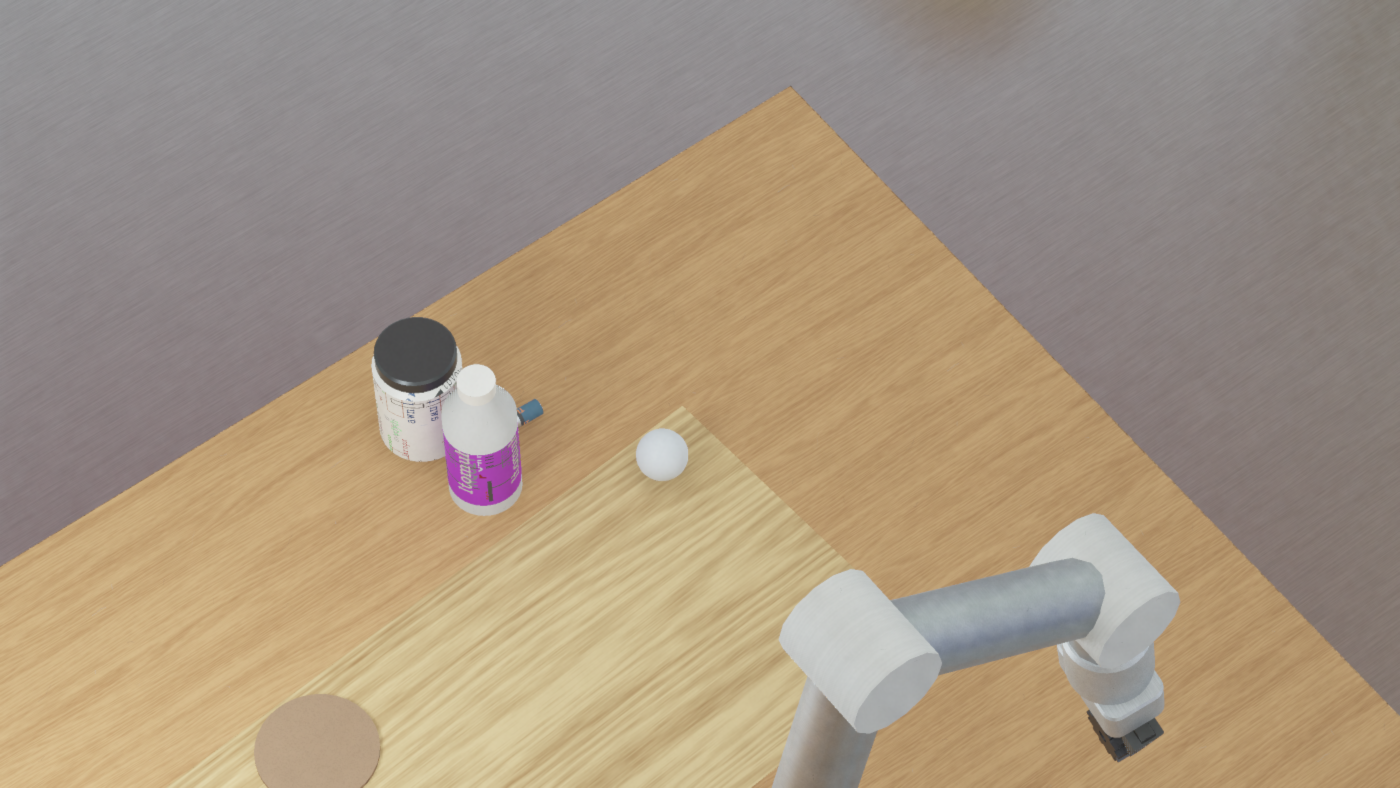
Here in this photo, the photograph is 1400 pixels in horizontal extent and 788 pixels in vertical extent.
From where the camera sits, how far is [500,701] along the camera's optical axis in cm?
331.2

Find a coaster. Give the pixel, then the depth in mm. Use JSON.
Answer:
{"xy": [317, 744], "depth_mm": 3288}

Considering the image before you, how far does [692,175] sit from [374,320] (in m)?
0.991

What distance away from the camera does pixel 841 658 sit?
8.852 feet

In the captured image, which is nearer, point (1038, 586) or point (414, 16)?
point (1038, 586)

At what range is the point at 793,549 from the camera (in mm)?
3387

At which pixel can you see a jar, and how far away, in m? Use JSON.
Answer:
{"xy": [414, 385], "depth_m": 3.341}

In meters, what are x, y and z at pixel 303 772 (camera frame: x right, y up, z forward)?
(-0.305, -0.291, 3.274)

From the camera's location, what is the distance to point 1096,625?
2.850 meters

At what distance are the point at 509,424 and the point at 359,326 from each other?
120.9 centimetres

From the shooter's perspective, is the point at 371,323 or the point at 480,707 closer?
the point at 480,707

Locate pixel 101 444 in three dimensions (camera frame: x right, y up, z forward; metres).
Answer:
(-0.623, -0.053, 4.432)

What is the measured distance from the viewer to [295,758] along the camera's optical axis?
129.18 inches

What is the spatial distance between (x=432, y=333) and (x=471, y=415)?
93 mm

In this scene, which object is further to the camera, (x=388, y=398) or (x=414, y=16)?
(x=414, y=16)

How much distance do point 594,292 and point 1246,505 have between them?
1.093 metres

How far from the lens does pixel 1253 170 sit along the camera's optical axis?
15.145 ft

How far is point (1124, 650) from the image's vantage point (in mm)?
2878

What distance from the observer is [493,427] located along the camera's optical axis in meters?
3.315
